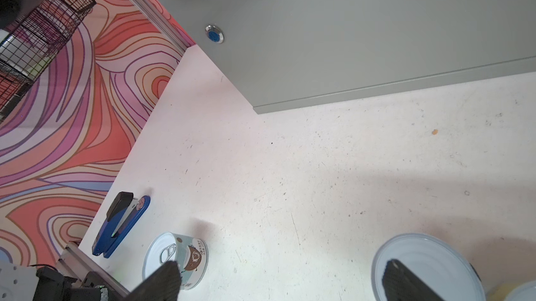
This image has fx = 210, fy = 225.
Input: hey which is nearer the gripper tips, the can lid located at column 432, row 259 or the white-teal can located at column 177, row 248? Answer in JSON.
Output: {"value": "can lid"}
